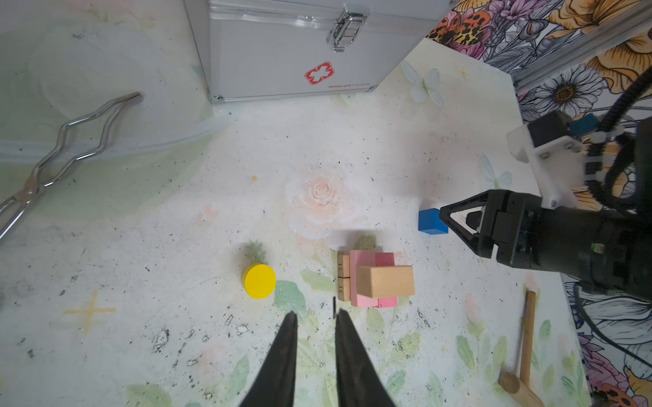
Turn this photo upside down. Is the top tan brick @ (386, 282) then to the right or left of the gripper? left
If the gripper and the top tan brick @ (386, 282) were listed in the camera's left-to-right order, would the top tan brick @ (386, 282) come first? no
